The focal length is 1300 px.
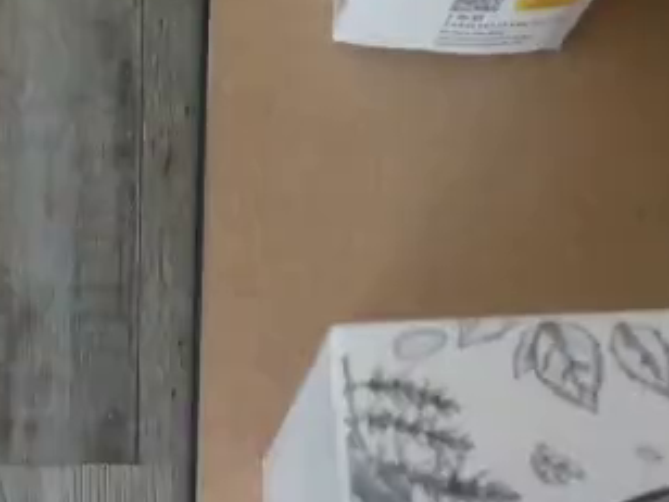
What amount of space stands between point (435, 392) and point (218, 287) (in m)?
0.191

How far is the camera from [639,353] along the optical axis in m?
0.134

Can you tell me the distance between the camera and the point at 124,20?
1.346ft

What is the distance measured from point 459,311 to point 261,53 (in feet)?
0.270

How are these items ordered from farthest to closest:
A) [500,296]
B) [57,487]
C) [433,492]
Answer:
[57,487], [500,296], [433,492]

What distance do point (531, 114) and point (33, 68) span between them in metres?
0.159

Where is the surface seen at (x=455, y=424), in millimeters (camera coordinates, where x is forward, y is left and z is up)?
(131, -12, -17)

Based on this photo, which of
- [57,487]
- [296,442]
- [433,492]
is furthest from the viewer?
[57,487]

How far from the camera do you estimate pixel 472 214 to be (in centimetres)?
32.9

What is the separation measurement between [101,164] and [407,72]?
0.111 metres

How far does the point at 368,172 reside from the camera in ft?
1.079

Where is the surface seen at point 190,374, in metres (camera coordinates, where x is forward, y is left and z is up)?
(0.386, 0.043, -0.037)

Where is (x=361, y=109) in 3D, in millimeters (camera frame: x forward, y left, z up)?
(332, -7, 36)

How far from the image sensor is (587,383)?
5.21 inches

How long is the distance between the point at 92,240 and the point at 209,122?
0.266 feet

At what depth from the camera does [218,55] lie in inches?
13.12

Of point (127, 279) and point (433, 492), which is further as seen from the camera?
point (127, 279)

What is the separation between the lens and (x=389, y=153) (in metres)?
0.331

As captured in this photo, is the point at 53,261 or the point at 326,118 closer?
the point at 326,118

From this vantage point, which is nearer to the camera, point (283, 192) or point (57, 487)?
point (283, 192)

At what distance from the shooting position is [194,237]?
1.300 ft

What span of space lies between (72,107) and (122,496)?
12.0cm

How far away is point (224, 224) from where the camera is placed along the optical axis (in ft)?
1.059
